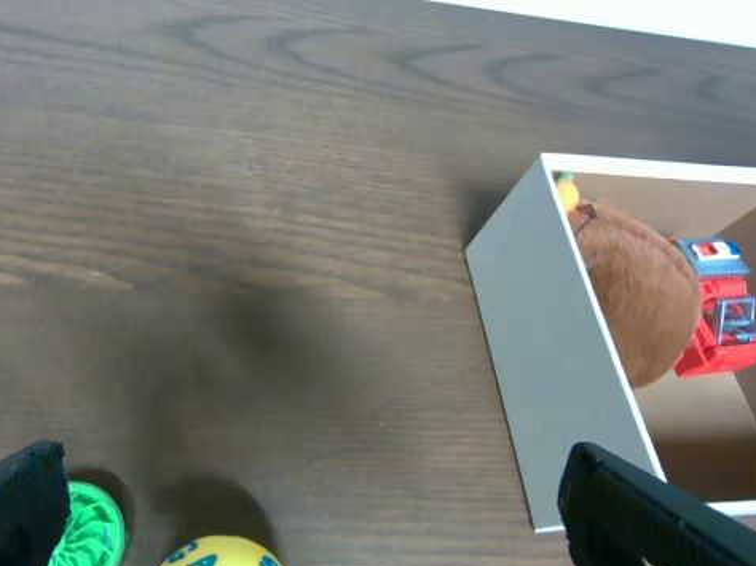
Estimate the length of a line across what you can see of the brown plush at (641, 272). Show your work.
Real size ≈ 8.6 cm
Endpoints: (618, 211), (674, 360)
Size in the image = sqrt((674 - 618)^2 + (360 - 211)^2) = 159 px
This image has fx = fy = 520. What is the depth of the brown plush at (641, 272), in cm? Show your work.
Distance = focal length * real size / size in the image = 520 * 8.6 / 159 = 28.1 cm
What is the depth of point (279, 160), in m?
0.385
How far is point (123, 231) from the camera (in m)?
0.333
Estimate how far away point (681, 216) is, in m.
0.338
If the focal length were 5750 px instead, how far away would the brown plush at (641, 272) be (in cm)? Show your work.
Distance = focal length * real size / size in the image = 5750 * 8.6 / 159 = 311.0 cm
